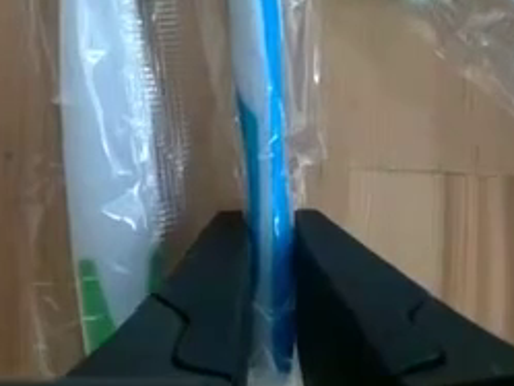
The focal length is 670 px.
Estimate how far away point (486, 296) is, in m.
0.11
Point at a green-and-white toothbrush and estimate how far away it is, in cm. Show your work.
Pixel: (106, 102)
Opposite edges: (61, 114), (154, 112)
Span in the image = sqrt((154 - 61)**2 + (114 - 112)**2) = 93 px
Real span ~ 1.4 cm
Distance = focal length * real span / span in the image = 670 * 1.4 / 93 = 10.1 cm
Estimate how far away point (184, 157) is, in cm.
10.7
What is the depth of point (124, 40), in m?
0.10
